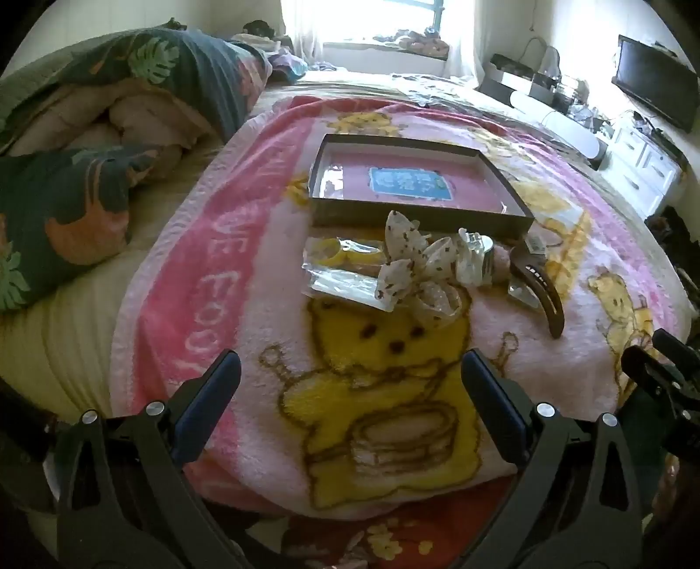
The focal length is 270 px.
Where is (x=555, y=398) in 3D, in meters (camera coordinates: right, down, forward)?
(0.197, 0.114, 0.182)

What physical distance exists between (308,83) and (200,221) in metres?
1.11

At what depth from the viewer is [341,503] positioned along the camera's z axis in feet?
0.51

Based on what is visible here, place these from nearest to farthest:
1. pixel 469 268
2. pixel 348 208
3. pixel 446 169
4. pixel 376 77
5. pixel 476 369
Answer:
pixel 476 369 → pixel 469 268 → pixel 348 208 → pixel 446 169 → pixel 376 77

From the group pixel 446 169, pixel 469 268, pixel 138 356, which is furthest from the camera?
pixel 446 169

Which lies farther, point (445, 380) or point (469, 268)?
point (469, 268)

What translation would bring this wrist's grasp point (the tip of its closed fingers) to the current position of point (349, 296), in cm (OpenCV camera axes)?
(0.1, -2.0, 8.9)

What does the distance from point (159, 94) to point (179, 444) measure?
52.4 cm

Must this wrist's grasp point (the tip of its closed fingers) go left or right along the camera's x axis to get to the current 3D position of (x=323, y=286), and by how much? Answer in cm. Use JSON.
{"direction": "left", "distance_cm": 2.2}

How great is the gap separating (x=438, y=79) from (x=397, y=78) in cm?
36.2

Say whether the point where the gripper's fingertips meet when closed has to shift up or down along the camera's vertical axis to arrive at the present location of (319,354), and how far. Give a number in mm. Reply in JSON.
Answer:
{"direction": "down", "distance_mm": 24}

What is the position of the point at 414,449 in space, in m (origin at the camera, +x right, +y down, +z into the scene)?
(0.050, 0.129, 0.171)

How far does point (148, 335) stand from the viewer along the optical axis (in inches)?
7.48

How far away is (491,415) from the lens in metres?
0.08

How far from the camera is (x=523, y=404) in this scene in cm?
6.6

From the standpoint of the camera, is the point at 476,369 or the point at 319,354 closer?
the point at 476,369

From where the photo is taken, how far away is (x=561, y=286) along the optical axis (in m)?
0.26

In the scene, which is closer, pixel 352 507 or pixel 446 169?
pixel 352 507

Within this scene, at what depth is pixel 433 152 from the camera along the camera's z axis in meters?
0.45

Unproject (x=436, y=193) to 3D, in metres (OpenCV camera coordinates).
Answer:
(0.131, -0.128, 0.376)

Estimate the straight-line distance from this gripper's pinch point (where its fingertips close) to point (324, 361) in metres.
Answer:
0.08

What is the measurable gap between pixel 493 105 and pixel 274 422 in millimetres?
1607

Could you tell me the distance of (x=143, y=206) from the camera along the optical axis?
0.36 meters

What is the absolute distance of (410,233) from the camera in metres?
0.23

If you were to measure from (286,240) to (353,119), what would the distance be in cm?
47.7

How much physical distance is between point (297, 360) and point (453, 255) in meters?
0.17

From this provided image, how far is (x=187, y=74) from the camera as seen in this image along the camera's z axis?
29.6cm
